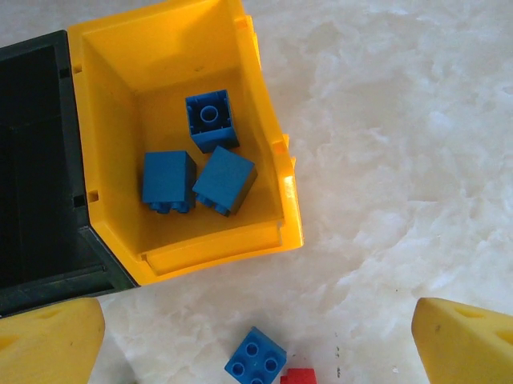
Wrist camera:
How distant is the smooth yellow-orange open-topped plastic bin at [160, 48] from the gripper fingertips? Answer in a sentence.
=> I estimate 21.8 cm.
Check whether the small blue four-stud brick sits less than 20 cm away from the jaw tips. Return a boolean.
=> true
